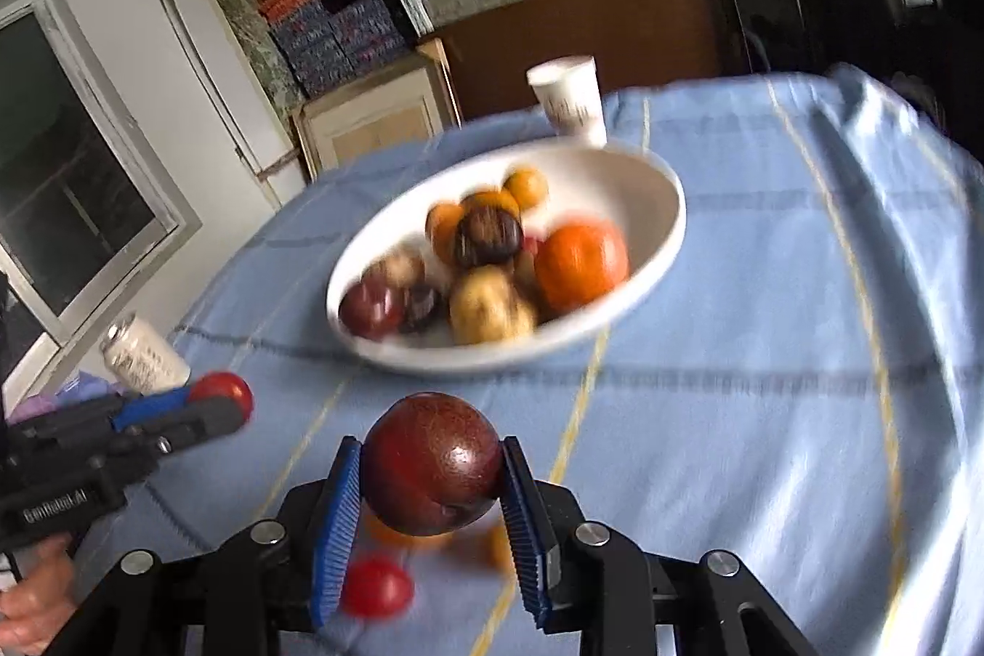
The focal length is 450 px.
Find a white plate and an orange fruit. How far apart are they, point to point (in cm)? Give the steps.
White plate: at (624, 187), depth ≈ 29.9 cm
Orange fruit: at (580, 262), depth ≈ 19.3 cm
Offset in the image plane ≈ 10.9 cm
Depth offset = 29.9 - 19.3 = 10.6 cm
Total distance = √(offset in the image plane² + depth offset²) = √(10.9² + 10.6²) = 15.2 cm
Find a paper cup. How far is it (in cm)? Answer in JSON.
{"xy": [564, 85], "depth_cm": 37.0}
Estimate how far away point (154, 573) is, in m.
0.061
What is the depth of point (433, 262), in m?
0.351
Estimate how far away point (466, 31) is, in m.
1.098
